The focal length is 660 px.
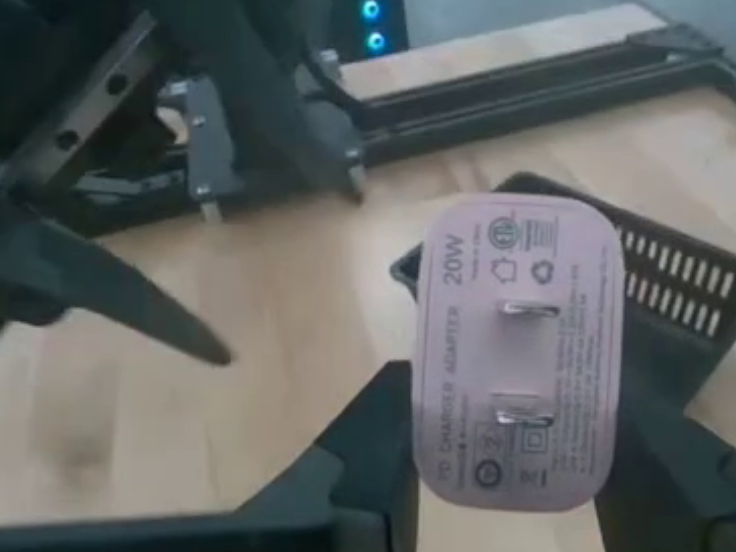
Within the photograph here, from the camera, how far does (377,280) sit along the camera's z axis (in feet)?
1.361

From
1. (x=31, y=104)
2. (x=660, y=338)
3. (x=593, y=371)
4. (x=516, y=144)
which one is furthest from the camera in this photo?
(x=516, y=144)

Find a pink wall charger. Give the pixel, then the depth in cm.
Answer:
[516,346], 8.7 cm

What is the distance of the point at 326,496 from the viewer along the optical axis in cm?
6.3

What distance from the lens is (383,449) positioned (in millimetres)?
73

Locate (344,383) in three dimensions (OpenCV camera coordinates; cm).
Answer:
(-1.1, 5.8, 35.6)

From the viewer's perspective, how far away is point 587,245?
0.087 metres

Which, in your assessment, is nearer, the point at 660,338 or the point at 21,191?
the point at 21,191

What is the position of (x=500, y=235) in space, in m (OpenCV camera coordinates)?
(0.019, -0.006, 0.091)

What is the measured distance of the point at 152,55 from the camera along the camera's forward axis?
0.195 meters

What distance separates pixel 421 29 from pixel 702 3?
1.285m

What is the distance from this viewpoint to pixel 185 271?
17.79 inches

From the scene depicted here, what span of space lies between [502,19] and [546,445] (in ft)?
10.133

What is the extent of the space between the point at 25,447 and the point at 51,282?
0.742 ft

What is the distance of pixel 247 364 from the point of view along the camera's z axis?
378 mm

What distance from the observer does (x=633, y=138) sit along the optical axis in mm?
489

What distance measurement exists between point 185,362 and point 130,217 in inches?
6.09

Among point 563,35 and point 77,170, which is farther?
point 563,35
